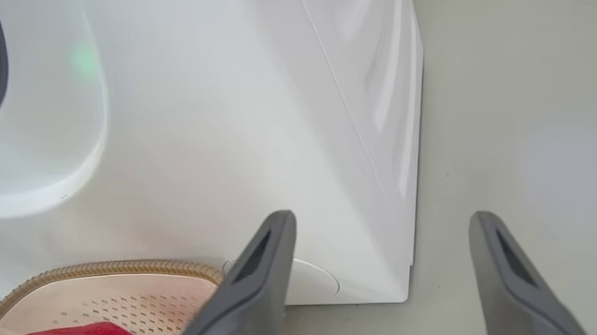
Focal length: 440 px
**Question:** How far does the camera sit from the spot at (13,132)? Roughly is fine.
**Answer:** In this image, the depth of the spot at (13,132) is roughly 0.34 m.

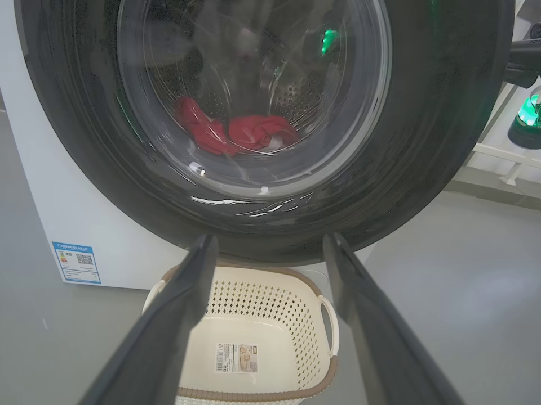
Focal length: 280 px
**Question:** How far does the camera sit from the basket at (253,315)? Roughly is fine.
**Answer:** In this image, the depth of the basket at (253,315) is roughly 0.57 m.

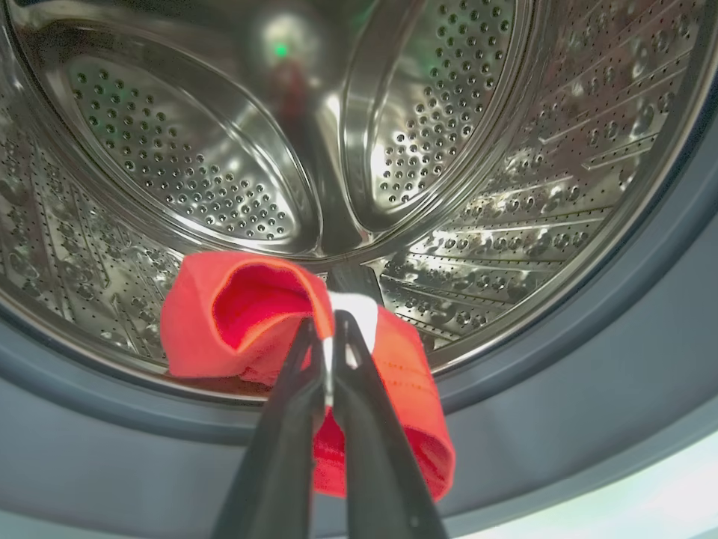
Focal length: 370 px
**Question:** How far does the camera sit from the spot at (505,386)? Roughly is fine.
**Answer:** In this image, the depth of the spot at (505,386) is roughly 0.21 m.

